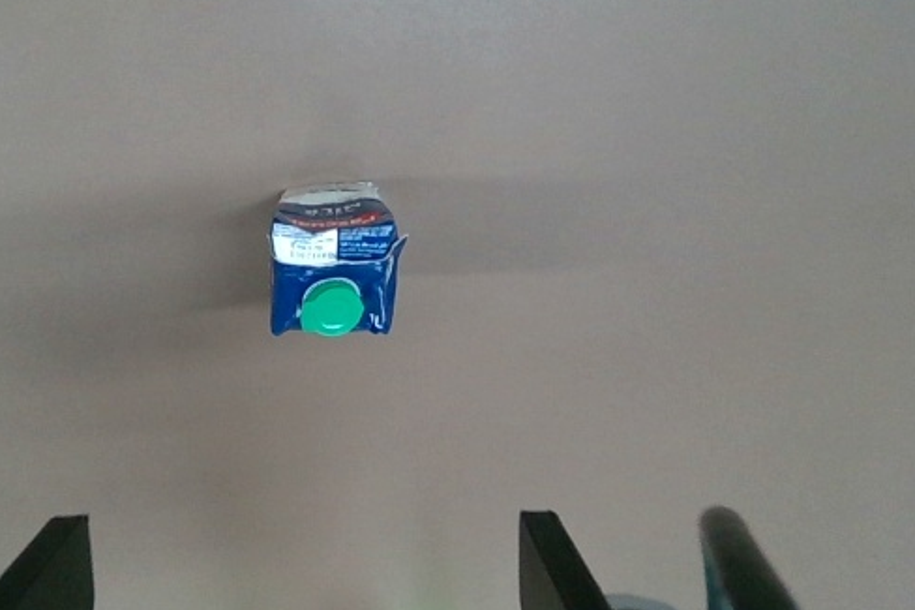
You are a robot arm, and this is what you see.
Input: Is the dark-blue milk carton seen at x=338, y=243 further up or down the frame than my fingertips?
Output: Up
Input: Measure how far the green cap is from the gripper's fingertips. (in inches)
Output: Roughly 9.2 inches
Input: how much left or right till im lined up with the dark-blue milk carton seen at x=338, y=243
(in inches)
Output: Right 0.2 inches
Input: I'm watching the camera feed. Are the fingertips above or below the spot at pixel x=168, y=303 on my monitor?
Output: Below
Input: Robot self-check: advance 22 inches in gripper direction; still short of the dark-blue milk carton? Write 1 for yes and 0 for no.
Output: 0
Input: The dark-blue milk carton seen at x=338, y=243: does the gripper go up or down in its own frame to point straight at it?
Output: Up
